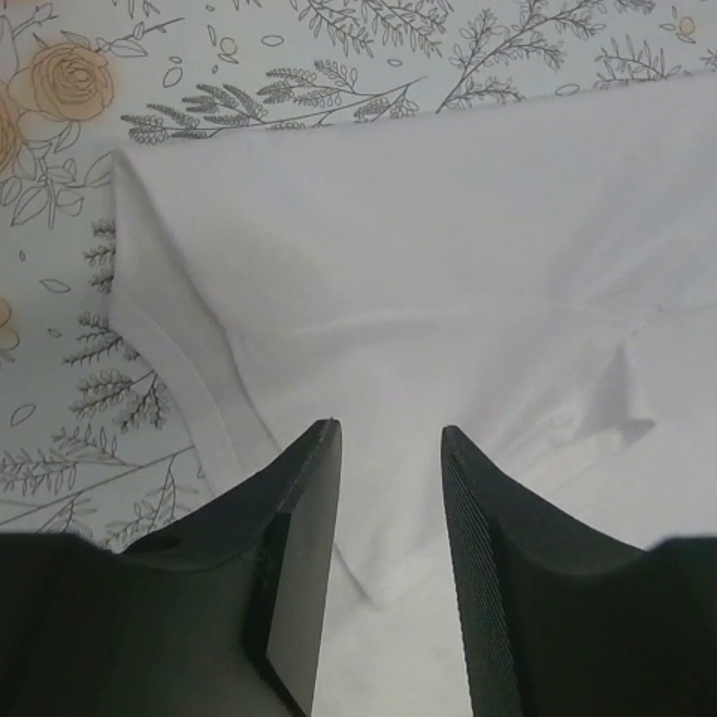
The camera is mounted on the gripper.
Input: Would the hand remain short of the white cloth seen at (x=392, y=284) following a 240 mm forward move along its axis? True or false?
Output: False
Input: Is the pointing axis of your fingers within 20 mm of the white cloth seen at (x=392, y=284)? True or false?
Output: False
